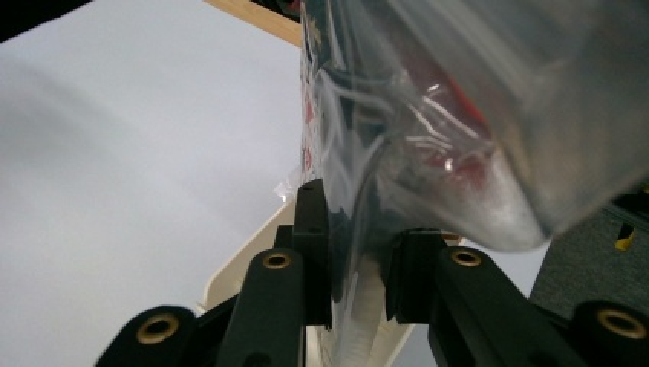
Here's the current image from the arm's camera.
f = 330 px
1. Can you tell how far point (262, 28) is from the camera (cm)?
Roughly 55.8 cm.
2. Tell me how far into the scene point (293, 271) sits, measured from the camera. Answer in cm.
It's roughly 6.9 cm from the lens.
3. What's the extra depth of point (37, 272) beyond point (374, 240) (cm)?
Something like 23.9 cm.
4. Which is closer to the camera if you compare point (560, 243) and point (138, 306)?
Point (138, 306), it seems.
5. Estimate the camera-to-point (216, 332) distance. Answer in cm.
Estimated at 6.5 cm.
